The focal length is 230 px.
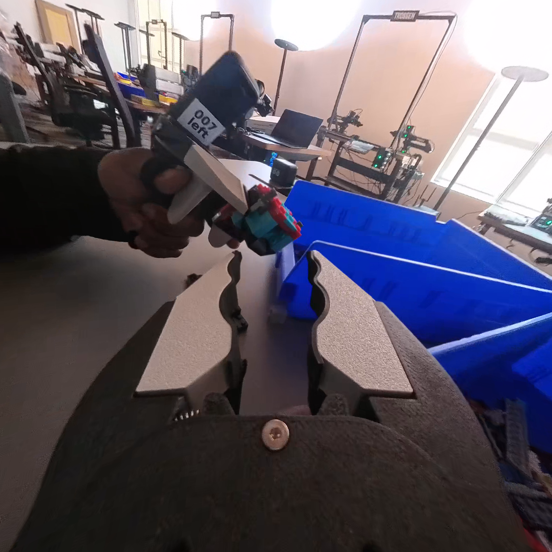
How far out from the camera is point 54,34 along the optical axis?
4.258 meters

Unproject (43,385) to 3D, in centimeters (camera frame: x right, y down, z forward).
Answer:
(-15.4, 7.3, 15.4)

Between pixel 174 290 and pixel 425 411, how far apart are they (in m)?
0.244

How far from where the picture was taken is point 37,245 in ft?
0.813

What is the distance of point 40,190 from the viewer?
0.693 feet

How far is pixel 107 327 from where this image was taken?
198mm

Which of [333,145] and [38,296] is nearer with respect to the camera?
[38,296]

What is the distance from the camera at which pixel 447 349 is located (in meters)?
0.120

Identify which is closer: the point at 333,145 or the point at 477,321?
the point at 477,321

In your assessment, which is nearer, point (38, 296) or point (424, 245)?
point (38, 296)

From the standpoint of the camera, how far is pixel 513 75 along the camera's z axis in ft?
7.696

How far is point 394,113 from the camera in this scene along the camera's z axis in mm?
3102

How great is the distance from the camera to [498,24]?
2432 millimetres

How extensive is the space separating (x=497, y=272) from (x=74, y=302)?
19.14 inches

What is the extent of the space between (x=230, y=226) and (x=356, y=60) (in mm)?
4363

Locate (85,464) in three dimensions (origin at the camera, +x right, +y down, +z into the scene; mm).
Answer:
(-40, 39, 49)

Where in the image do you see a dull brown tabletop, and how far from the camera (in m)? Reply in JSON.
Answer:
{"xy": [74, 313], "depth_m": 0.201}

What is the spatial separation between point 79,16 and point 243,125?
20.047 ft
